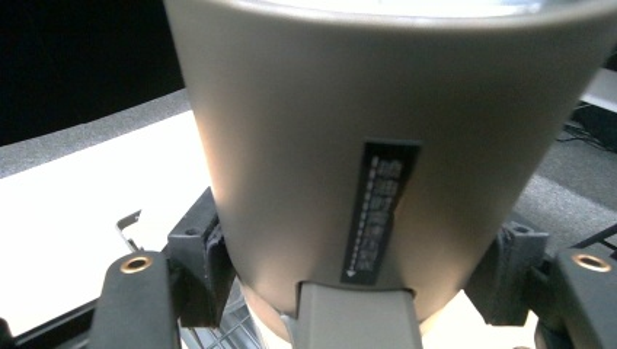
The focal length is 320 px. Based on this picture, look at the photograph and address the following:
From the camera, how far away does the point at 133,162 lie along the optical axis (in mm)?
430

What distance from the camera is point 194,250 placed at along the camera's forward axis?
2.76 inches

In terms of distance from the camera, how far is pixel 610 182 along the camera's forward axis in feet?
4.683

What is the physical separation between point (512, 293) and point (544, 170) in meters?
1.742

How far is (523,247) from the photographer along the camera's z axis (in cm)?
6.9

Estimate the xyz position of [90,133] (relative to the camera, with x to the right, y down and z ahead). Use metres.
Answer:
(-0.922, -0.175, 1.335)

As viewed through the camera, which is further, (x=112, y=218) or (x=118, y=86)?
(x=118, y=86)

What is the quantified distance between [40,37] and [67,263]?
1064mm

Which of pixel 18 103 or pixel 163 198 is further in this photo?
pixel 18 103

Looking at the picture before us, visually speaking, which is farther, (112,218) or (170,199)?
(112,218)

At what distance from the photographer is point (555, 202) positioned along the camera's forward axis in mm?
1306

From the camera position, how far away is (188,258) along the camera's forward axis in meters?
0.071

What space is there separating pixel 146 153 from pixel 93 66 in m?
0.980

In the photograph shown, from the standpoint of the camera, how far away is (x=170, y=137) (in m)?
0.473

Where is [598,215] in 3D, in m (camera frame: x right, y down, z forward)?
(1.178, 0.169, 1.273)

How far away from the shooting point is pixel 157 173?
1.366 ft

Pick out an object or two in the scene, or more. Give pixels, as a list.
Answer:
- cup (379, 146)

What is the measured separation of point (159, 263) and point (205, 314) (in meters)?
0.019
